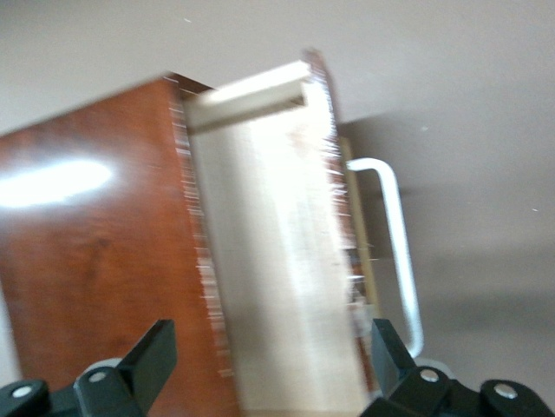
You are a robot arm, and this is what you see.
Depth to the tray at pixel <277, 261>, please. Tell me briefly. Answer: The camera is 31.0cm from the tray at pixel <277, 261>.
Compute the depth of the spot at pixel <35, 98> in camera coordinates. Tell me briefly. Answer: About 58.8cm.
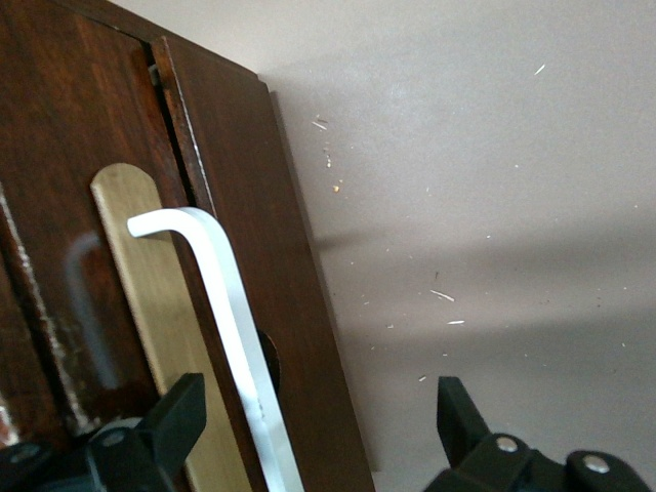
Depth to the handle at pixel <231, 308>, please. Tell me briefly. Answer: The camera is 13.6cm from the handle at pixel <231, 308>.
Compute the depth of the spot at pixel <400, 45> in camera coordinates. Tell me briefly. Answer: About 25.0cm.
